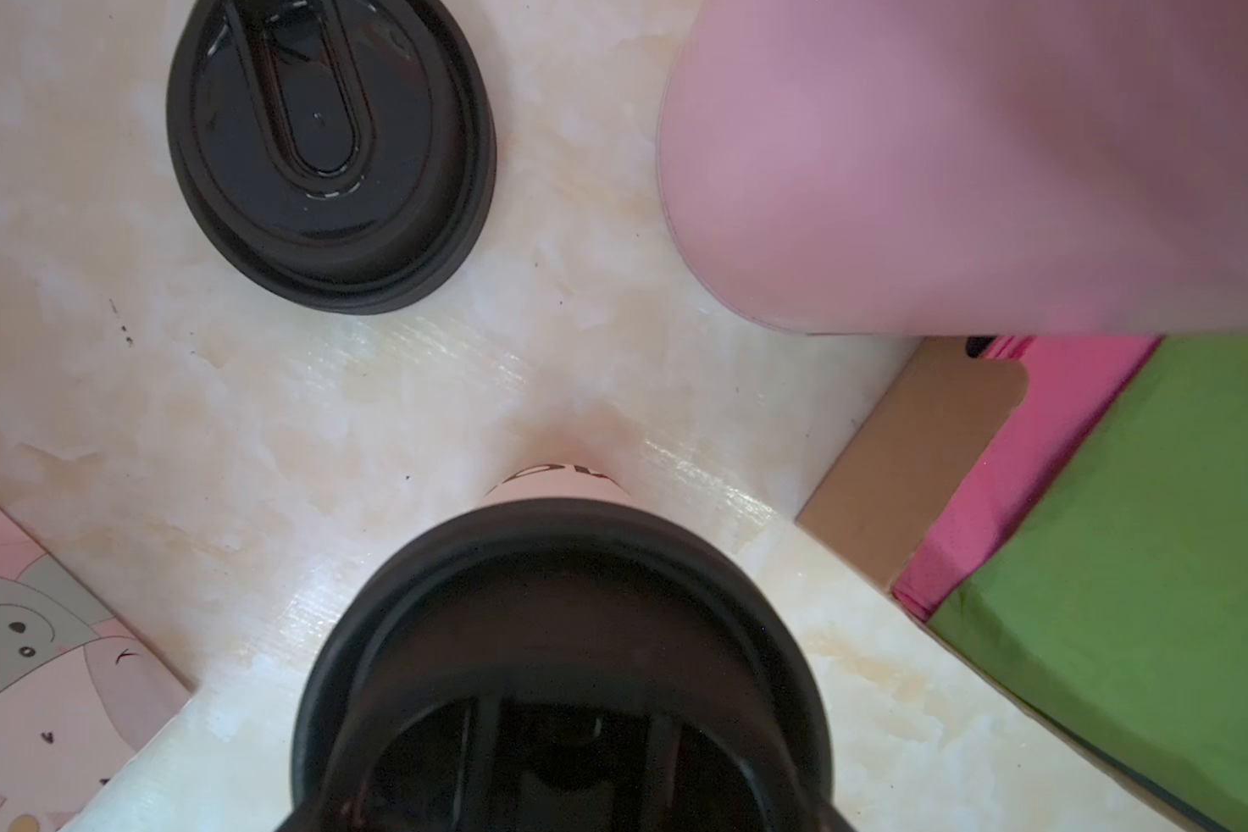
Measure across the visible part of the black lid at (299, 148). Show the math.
Actual size: about 8.5 cm
Opposite edges: (171, 148), (494, 148)
Size in the image = 494 - 171 = 323 px
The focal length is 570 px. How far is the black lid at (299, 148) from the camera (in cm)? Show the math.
Distance from the camera = focal length * actual size / size in the image = 570 * 8.5 / 323 = 15.0 cm
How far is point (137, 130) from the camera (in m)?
0.17
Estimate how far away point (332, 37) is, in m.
0.14
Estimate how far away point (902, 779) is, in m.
0.22
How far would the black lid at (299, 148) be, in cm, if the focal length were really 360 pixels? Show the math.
Distance from the camera = focal length * actual size / size in the image = 360 * 8.5 / 323 = 9.5 cm
